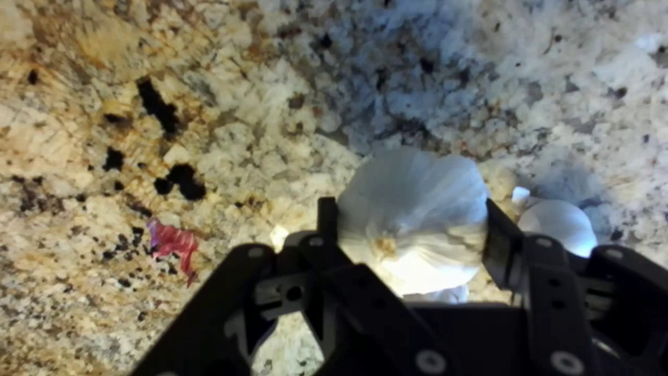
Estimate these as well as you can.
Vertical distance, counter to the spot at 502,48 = 0 centimetres
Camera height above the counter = 18 centimetres
